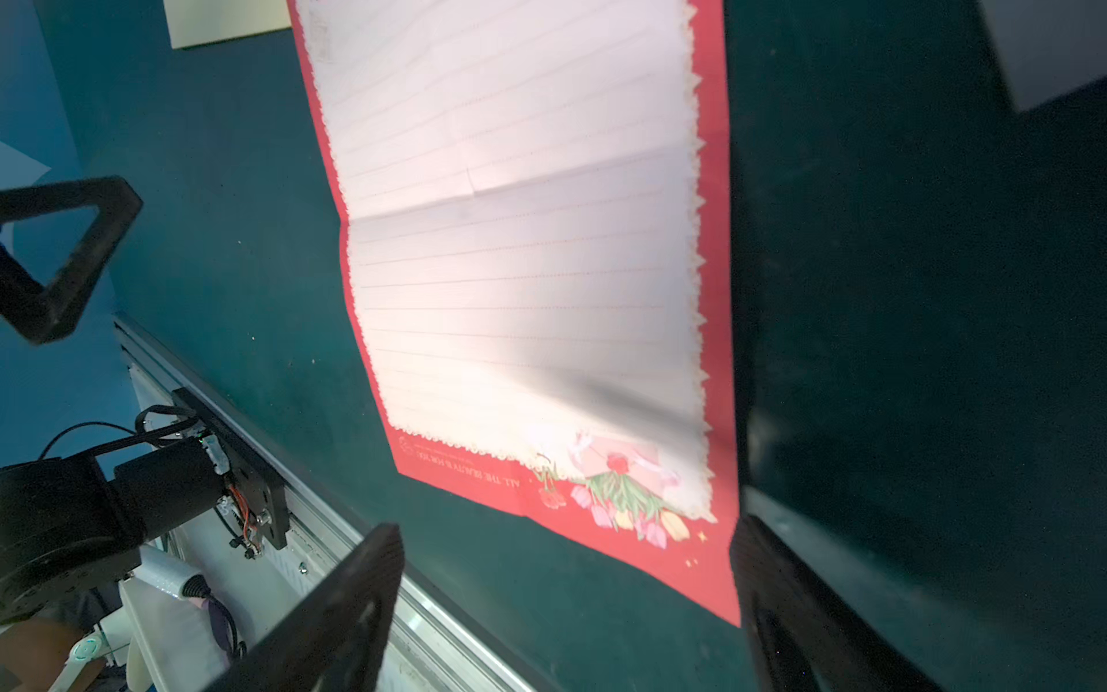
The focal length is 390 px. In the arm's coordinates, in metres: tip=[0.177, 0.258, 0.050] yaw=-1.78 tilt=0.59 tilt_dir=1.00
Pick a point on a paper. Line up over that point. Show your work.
Paper: at (520, 128)
Where the gripper would land: (623, 458)
Gap right in the image ≈ -0.036 m
Gap up in the image ≈ 0.097 m
Image right, in the arm's axes = (cos(yaw), sin(yaw)) = (cos(-1.78), sin(-1.78)) = (-0.208, -0.978)
Image up, in the arm's axes = (-sin(yaw), cos(yaw)) = (0.978, -0.208)
Move = gap right * image right + gap up * image up = -0.036 * (-0.208, -0.978) + 0.097 * (0.978, -0.208) = (0.102, 0.015) m
Goal = tip + move = (0.177, 0.258) + (0.102, 0.015) = (0.279, 0.273) m
Length of the move = sqrt(0.102^2 + 0.015^2) = 0.103 m
Lined up already (within 0.02 m)? 0.103 >= 0.02, so no
